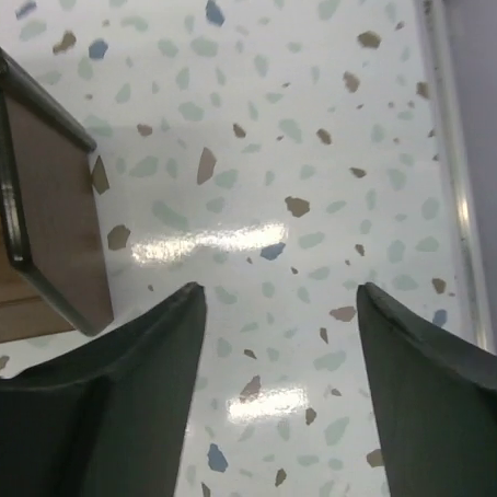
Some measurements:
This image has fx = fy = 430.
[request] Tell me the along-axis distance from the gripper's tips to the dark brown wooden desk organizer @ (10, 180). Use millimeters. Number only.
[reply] 44
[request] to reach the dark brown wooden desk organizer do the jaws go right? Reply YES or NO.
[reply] NO
